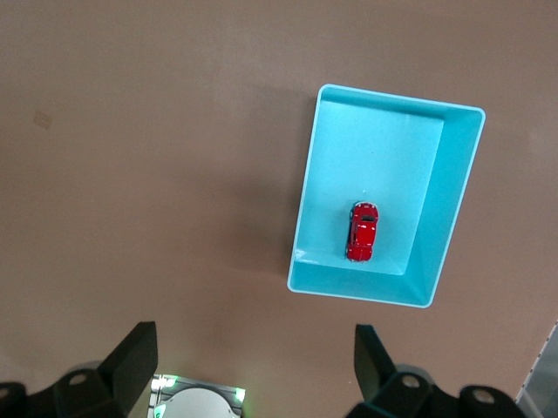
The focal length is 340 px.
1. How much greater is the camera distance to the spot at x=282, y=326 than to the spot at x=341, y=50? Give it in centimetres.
12.7
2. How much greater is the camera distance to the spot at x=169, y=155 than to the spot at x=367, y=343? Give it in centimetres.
45.4
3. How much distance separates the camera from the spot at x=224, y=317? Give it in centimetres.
66.4
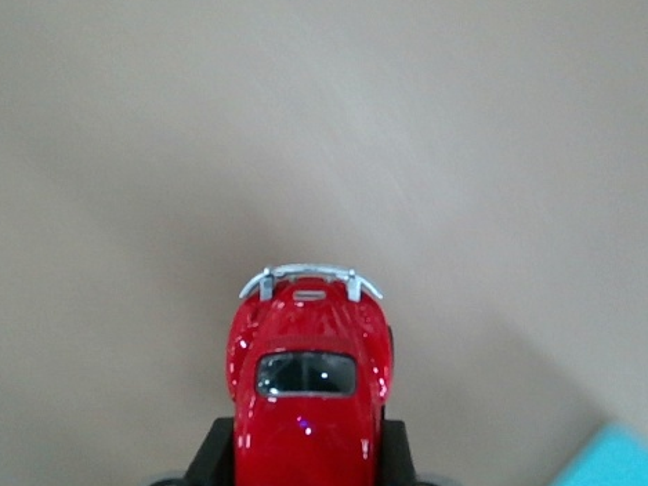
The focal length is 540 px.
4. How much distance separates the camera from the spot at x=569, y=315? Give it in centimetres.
33.8
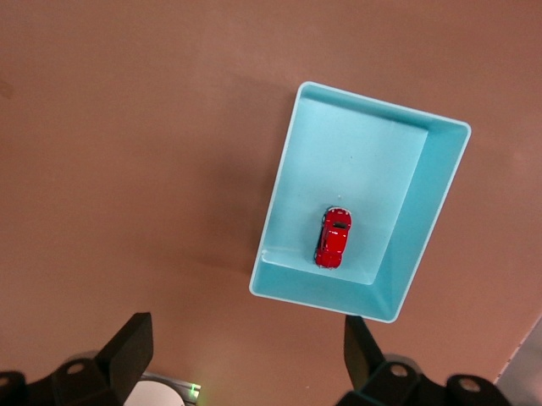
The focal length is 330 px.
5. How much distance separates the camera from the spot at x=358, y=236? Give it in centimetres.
57.9
